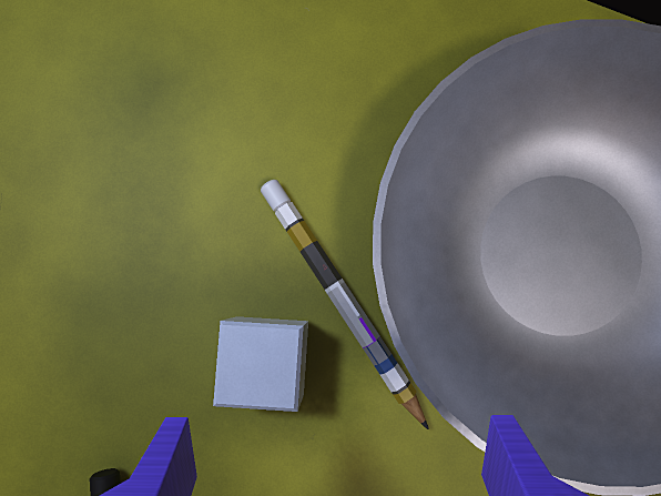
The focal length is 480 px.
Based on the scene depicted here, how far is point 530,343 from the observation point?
0.687 feet

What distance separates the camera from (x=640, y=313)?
0.21 m

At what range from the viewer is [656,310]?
209 millimetres

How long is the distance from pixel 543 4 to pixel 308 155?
0.14 metres

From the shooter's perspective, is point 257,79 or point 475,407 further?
point 257,79

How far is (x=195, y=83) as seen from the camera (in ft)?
0.75

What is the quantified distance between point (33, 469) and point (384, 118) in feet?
0.74

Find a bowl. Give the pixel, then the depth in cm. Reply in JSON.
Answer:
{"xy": [551, 250], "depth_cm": 21.3}

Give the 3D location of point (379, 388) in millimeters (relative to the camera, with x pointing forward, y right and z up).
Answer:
(213, 22, -63)

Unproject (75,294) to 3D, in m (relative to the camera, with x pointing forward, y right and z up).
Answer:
(0.220, -0.117, -0.021)

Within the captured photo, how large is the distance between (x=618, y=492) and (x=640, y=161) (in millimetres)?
138

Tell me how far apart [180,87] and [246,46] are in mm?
38

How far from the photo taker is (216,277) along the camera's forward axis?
8.64 inches

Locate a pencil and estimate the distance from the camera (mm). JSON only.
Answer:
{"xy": [343, 299], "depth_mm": 209}

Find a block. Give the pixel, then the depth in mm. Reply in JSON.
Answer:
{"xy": [261, 363], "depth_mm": 183}

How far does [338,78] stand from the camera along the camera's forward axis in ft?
0.74

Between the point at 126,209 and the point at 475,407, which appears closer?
the point at 475,407

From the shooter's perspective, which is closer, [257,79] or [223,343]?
[223,343]

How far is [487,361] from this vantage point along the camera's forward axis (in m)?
0.20

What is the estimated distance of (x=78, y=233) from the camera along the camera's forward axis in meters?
0.22
